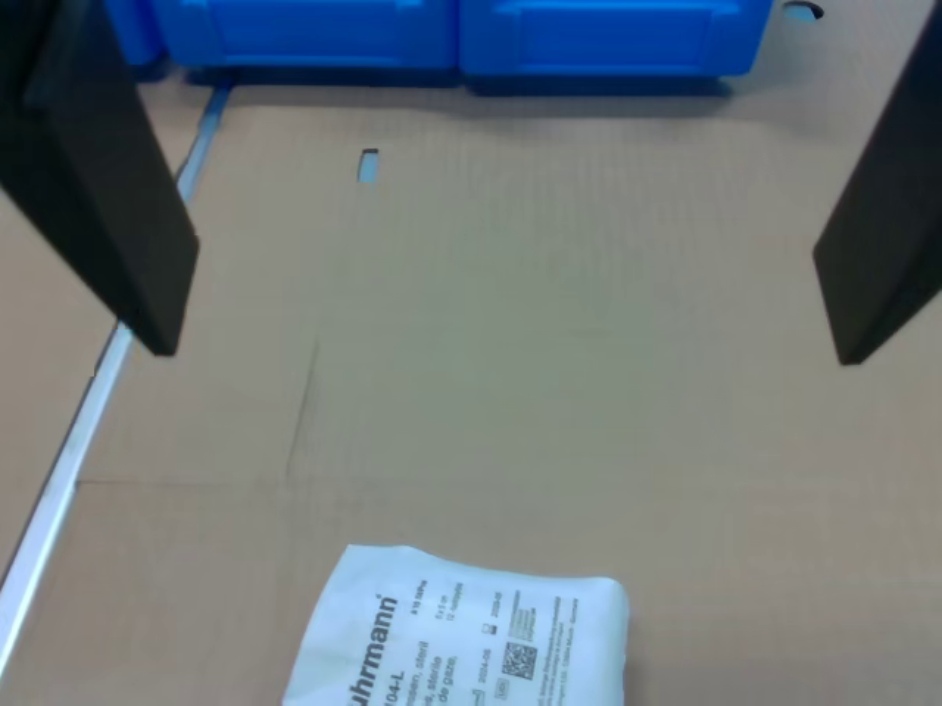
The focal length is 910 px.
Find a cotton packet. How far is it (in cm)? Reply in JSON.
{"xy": [464, 634], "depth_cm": 24.4}
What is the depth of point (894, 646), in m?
0.28
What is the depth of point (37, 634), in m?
0.28
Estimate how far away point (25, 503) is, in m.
0.31
